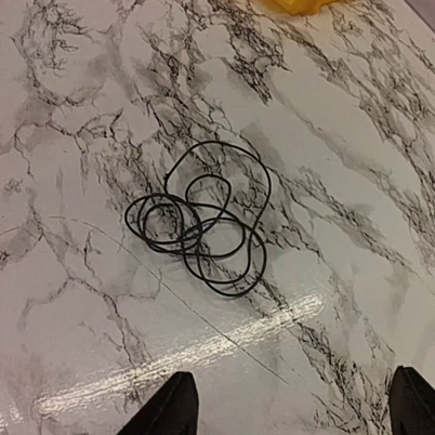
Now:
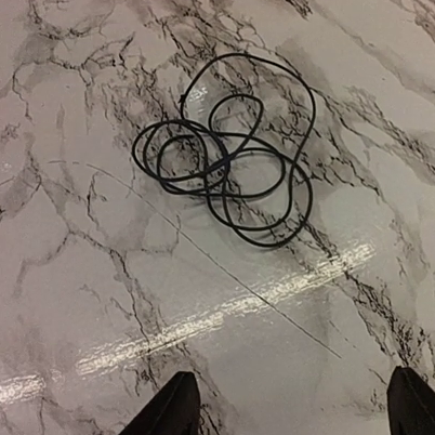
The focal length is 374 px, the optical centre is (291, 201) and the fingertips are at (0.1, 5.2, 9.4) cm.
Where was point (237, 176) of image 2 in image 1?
[207, 239]
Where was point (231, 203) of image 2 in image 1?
[202, 261]
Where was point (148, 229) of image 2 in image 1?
[135, 279]
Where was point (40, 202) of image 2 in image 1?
[42, 251]
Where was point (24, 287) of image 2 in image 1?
[27, 321]
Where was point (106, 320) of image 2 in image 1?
[100, 351]
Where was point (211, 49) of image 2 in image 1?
[187, 129]
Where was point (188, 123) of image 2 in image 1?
[169, 196]
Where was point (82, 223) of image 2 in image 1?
[80, 271]
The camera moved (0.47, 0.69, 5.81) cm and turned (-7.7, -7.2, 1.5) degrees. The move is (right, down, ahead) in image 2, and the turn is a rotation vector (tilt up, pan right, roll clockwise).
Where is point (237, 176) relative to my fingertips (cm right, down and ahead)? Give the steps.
Same point in image 1: (207, 239)
Lens distortion: too large to triangulate
Depth ≈ 21.7 cm
Right of the camera = (x − centre x) × depth / focal length = (237 − 291) × 21.7 / 374 = -3.1 cm
Down from the camera = (y − centre y) × depth / focal length = (176 − 201) × 21.7 / 374 = -1.5 cm
Offset = (right, down, depth) − fingertips = (-3.1, -1.5, 21.7) − (0.1, 5.2, 9.4) = (-3.2, -6.7, 12.3) cm
Between the fingers? no
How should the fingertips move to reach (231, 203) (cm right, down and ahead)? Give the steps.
Same point in image 1: (202, 261)
Lens distortion: too large to triangulate
Depth ≈ 21.1 cm
Right of the camera = (x − centre x) × depth / focal length = (231 − 291) × 21.1 / 374 = -3.4 cm
Down from the camera = (y − centre y) × depth / focal length = (203 − 201) × 21.1 / 374 = 0.1 cm
Offset = (right, down, depth) − fingertips = (-3.4, 0.1, 21.1) − (0.1, 5.2, 9.4) = (-3.5, -5.1, 11.7) cm
Between the fingers? no
